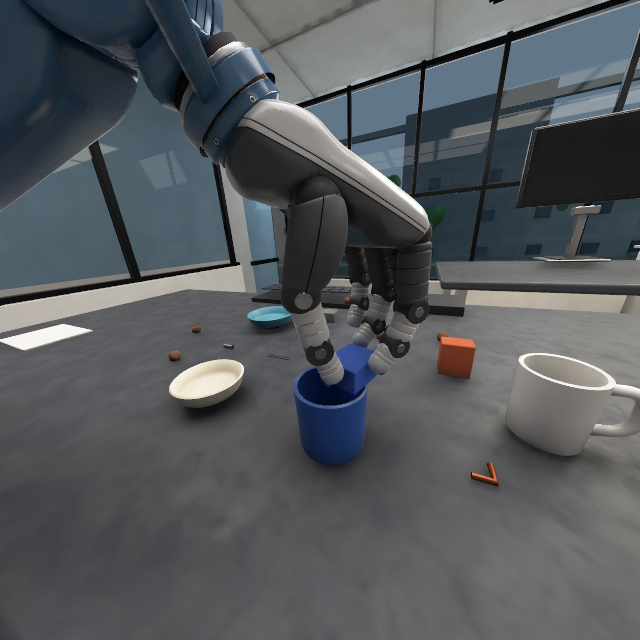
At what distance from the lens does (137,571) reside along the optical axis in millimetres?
160

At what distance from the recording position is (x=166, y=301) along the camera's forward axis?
3.154 feet

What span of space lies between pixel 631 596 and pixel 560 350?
391mm

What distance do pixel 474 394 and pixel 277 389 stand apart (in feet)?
0.932

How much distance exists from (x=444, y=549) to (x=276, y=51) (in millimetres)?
3751

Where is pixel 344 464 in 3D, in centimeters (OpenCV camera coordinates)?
(2.5, 14.6, 22.8)

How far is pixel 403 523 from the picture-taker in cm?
17.9

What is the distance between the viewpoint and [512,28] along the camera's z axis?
2.278 meters

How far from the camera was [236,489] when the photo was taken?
21.0 centimetres

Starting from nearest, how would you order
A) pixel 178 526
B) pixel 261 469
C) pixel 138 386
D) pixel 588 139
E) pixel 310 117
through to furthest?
pixel 310 117
pixel 178 526
pixel 261 469
pixel 138 386
pixel 588 139

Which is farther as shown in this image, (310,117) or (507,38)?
(507,38)

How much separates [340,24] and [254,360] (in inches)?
132.13

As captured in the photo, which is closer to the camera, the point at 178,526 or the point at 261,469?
the point at 178,526

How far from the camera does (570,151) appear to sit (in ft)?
3.791

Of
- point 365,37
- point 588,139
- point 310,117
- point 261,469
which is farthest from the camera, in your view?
point 365,37

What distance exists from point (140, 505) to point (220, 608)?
0.379 feet

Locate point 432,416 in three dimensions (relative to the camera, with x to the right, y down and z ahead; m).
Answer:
(0.140, 0.120, 0.281)

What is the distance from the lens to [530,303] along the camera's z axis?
271.6 cm

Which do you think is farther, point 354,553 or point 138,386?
point 138,386

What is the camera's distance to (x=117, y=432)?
0.929ft

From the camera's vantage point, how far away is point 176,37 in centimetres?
8.7

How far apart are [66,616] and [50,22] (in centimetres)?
32.8

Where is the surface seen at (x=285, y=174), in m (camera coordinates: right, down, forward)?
(-0.020, -0.086, 0.133)
